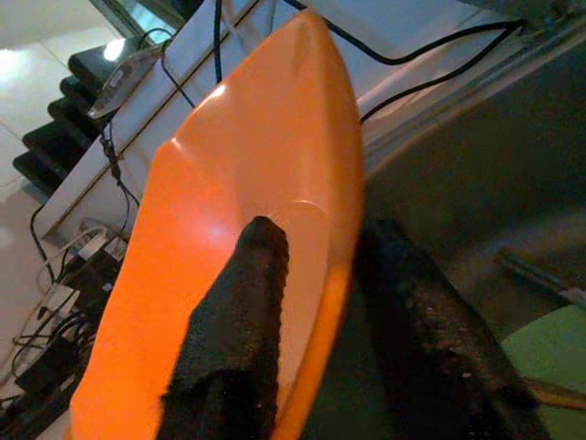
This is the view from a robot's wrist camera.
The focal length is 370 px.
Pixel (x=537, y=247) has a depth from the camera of 0.355 metres.
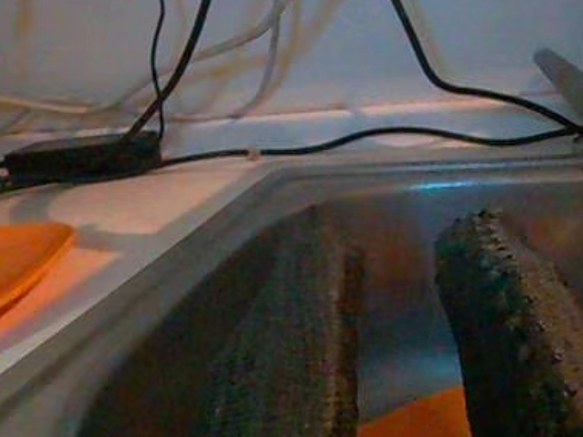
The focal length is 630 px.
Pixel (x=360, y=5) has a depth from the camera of 0.506 metres.
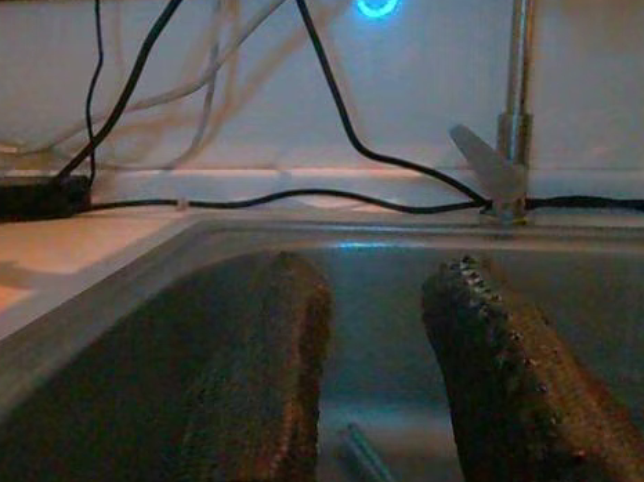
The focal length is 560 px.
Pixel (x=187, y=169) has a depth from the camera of 0.545 metres.
